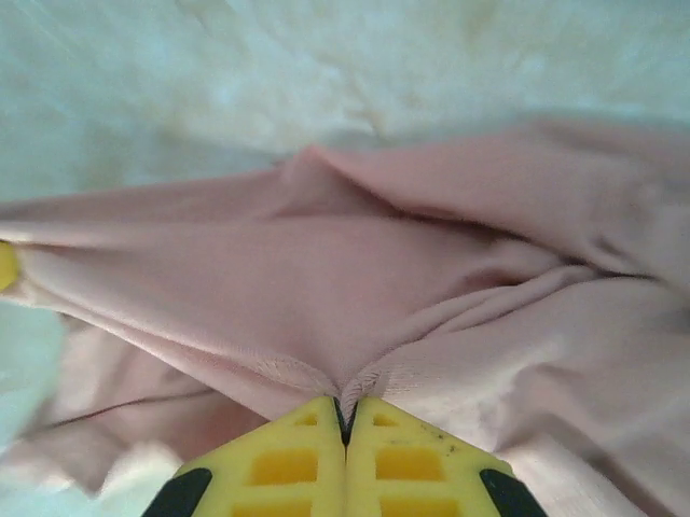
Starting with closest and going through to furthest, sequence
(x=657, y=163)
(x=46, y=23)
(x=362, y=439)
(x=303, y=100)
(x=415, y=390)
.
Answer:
(x=362, y=439) < (x=415, y=390) < (x=657, y=163) < (x=303, y=100) < (x=46, y=23)

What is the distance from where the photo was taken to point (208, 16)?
296mm

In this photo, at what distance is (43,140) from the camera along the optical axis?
0.29 metres

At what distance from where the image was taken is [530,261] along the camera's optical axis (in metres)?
0.22

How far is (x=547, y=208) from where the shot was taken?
220mm

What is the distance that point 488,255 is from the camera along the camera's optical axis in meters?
0.23

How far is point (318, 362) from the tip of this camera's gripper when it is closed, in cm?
12.0

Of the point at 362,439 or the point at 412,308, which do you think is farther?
the point at 412,308

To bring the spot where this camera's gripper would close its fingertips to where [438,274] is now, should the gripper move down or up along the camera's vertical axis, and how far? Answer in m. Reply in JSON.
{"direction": "up", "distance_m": 0.029}

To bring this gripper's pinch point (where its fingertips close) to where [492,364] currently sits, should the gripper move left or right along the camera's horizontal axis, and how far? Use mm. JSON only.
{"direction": "right", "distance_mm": 69}

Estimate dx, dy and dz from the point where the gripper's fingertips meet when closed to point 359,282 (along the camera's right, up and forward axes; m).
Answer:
(0.007, 0.025, 0.136)

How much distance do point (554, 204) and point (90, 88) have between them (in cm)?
31.4

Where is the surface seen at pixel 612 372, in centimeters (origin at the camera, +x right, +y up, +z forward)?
(13.0, -5.3, 20.4)

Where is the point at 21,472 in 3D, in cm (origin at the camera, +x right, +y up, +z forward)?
(-18.1, -11.7, 23.5)

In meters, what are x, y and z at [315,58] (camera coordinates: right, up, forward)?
(-0.019, 0.133, 0.274)

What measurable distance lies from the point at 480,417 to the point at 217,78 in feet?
0.86

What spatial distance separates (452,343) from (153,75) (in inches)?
10.40

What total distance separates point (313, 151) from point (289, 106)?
0.05 meters

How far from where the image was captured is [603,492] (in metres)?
0.19

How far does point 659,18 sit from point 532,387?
0.742 ft

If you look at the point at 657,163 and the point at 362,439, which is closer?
the point at 362,439

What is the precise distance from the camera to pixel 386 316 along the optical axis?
22.4cm

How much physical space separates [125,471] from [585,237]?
273 millimetres

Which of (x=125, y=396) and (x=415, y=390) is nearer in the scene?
(x=415, y=390)

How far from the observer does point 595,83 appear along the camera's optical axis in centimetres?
24.2

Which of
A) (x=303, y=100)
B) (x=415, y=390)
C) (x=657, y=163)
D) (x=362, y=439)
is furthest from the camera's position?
(x=303, y=100)

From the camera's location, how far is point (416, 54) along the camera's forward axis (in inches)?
10.37
